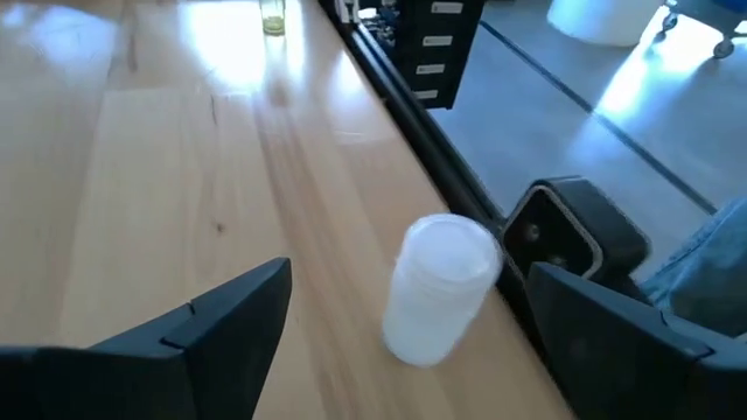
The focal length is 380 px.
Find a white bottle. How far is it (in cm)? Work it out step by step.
Pixel: (438, 286)
Edges: (392, 275), (481, 305)
Size in the image = sqrt((481 - 392)^2 + (305 - 275)^2) = 94 px
Actual size ≈ 3.2 cm
Distance from the camera = focal length * actual size / size in the image = 380 * 3.2 / 94 = 12.9 cm
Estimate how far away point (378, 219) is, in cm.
21.3
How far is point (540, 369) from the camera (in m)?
0.17
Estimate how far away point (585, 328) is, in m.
0.08
